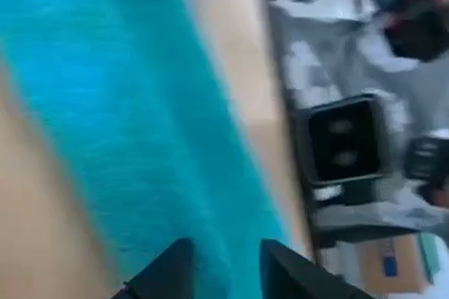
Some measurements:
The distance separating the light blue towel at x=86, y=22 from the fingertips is 8 cm.
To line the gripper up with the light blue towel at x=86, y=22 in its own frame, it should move 4 cm left and 6 cm up.
